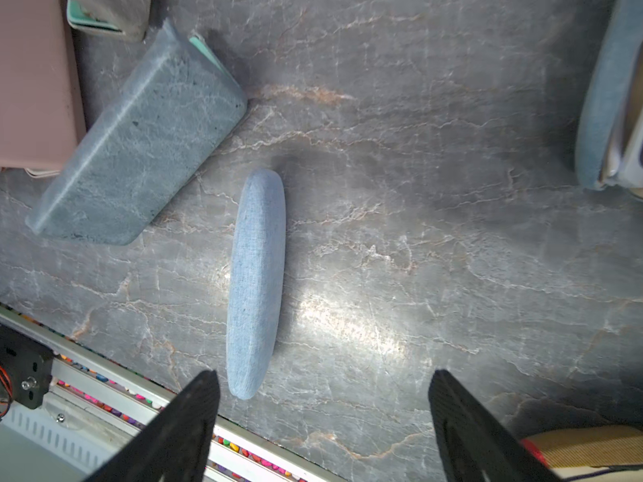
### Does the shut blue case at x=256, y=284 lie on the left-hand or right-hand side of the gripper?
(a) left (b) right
(a)

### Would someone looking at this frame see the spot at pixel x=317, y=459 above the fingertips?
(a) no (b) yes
(a)

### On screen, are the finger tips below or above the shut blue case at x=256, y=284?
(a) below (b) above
(a)

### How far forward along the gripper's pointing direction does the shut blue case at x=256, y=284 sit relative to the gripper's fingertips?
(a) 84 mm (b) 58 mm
(a)

